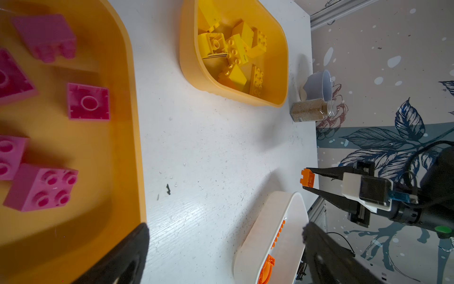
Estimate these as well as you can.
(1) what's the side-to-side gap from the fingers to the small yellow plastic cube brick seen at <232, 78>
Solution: right: 15mm
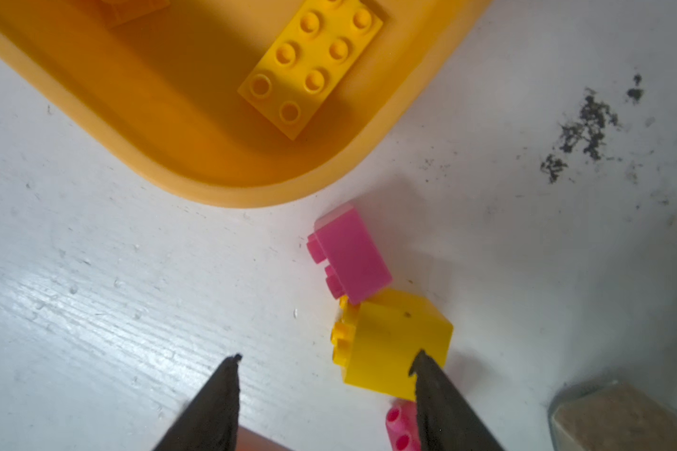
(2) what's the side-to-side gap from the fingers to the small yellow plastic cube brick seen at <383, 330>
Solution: right: 23mm
